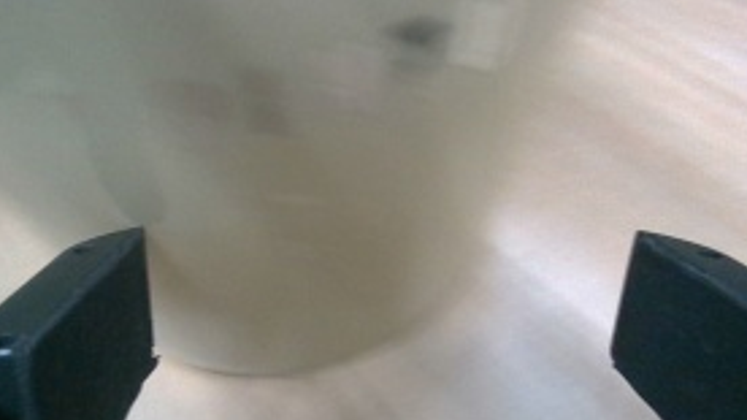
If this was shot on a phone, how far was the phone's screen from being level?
about 39 degrees
